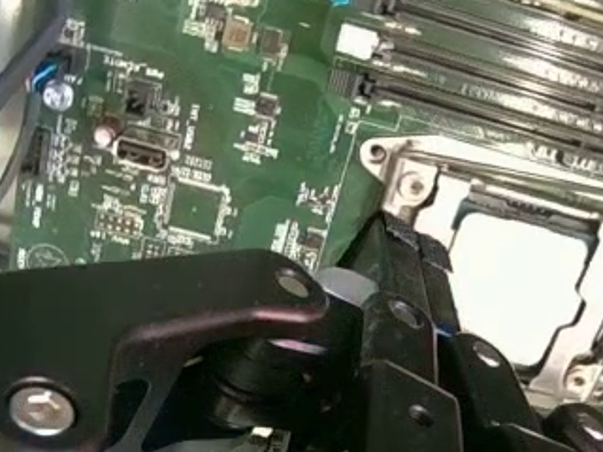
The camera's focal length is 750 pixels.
1. Which of the cpu @ x=528, y=274 or the point at x=91, y=373 is the shorter distance from the camera?
Out of the cpu @ x=528, y=274 and the point at x=91, y=373, closest to the camera is the point at x=91, y=373.
2. Which of the point at x=300, y=385 or the point at x=530, y=330 is the shorter distance from the camera?
Out of the point at x=300, y=385 and the point at x=530, y=330, closest to the camera is the point at x=300, y=385.
3. From this vantage point, how far off is the point at x=343, y=183 (meters)? Roughly is fine.
The photo places the point at x=343, y=183 at a depth of 0.22 metres.
4. is the camera less than 0.1 metres away from the point at x=227, y=49
Reply YES or NO.
NO
